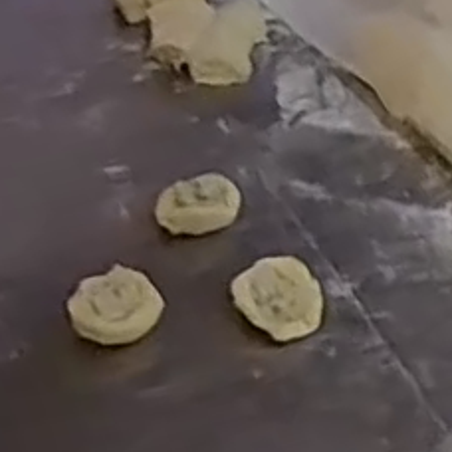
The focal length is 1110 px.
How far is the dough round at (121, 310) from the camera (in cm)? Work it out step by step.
Opposite edges: (66, 305), (165, 305)
Physical size: about 5.8 cm
Size in pixels = 165 - 66 = 99 px
Distance from the camera = focal length * physical size / size in pixels = 1110 * 5.8 / 99 = 65.0 cm
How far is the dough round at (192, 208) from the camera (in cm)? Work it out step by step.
Opposite edges: (155, 218), (241, 193)
Physical size: about 5.7 cm
Size in pixels = sqrt((241 - 155)^2 + (218 - 193)^2) = 90 px
Distance from the camera = focal length * physical size / size in pixels = 1110 * 5.7 / 90 = 70.3 cm
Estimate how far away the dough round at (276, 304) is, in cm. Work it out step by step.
Opposite edges: (231, 297), (324, 297)
Physical size: about 5.6 cm
Size in pixels = 324 - 231 = 93 px
Distance from the camera = focal length * physical size / size in pixels = 1110 * 5.6 / 93 = 66.8 cm
